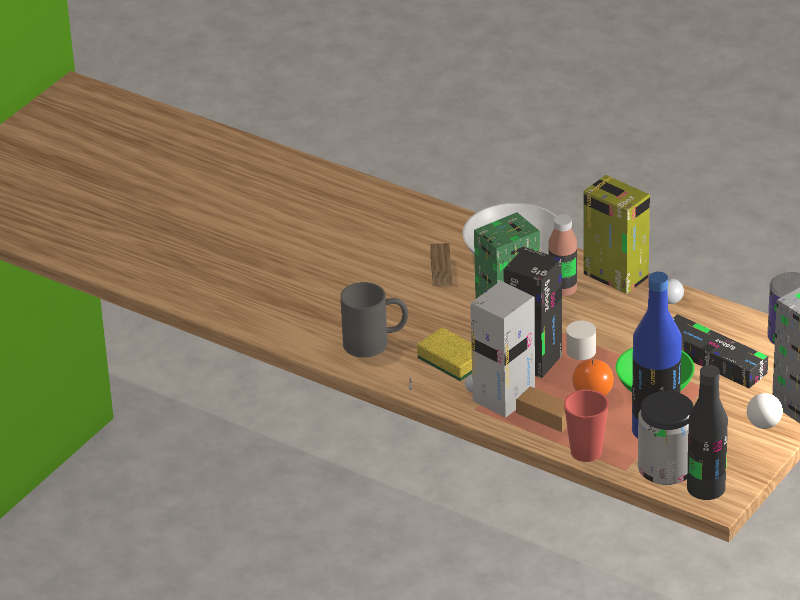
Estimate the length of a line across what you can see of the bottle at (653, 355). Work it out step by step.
True size ≈ 7.3 cm
Edge pixels: (633, 355), (680, 356)
Size in pixels = √((680 − 633)² + (356 − 355)²) = 47 px
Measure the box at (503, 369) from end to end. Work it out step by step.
True size ≈ 22.3 cm
Edge pixels: (501, 281), (505, 417)
Size in pixels = √((505 − 501)² + (417 − 281)²) = 136 px
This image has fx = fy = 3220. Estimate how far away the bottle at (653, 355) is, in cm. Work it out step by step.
Depth = focal length × true size / size in pixels = 3220 × 7.3 / 47 = 500.1 cm
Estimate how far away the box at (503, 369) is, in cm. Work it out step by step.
Depth = focal length × true size / size in pixels = 3220 × 22.3 / 136 = 528.0 cm
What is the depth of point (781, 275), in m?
5.264
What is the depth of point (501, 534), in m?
6.225
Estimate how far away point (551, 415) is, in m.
5.125
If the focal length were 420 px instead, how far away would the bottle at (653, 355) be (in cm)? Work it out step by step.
Depth = focal length × true size / size in pixels = 420 × 7.3 / 47 = 65.2 cm
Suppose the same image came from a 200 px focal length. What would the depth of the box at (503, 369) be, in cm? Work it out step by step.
Depth = focal length × true size / size in pixels = 200 × 22.3 / 136 = 32.8 cm
